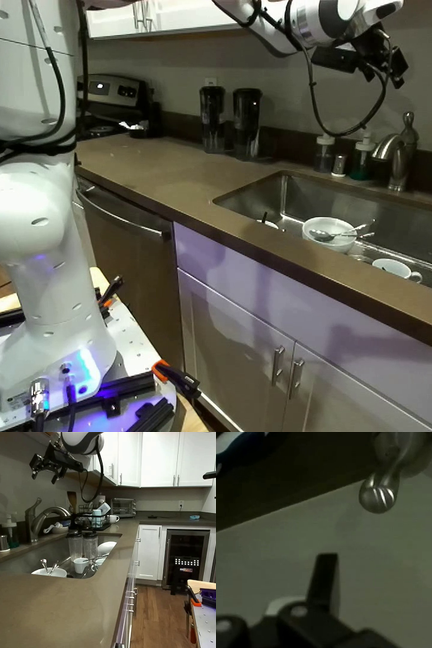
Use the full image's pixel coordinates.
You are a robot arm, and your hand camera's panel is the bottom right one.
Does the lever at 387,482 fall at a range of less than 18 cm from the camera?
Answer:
Nope.
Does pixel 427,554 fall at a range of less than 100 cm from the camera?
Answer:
Yep.
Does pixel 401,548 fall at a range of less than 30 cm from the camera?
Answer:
Nope.
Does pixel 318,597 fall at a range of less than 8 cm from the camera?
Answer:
Nope.
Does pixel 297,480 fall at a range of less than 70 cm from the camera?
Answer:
Yep.
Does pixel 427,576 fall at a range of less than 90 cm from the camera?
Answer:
Yep.
